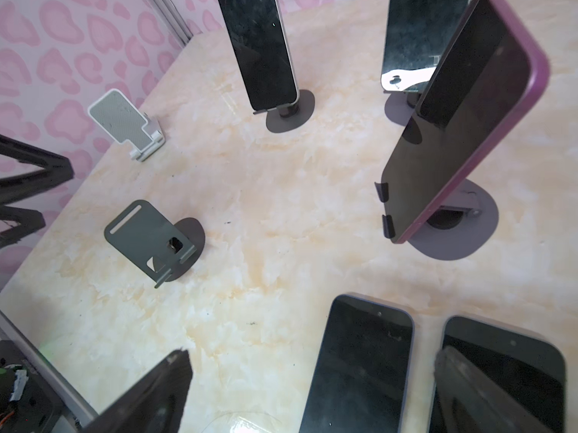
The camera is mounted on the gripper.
In the tool frame, the purple phone at [486, 85] is offset from the fingertips by 84 mm right, 85 mm up and 70 mm forward.
Along the gripper's pointing direction, the pale-rimmed black-screened phone at [354, 406] lies ahead of the fingertips by 52 mm.
In the end effector frame, the vertical misalignment between the approach axis and the pale-rimmed black-screened phone at [354, 406] is 122 mm down.
To center on the pale-rimmed black-screened phone at [354, 406], the arm must translate right.
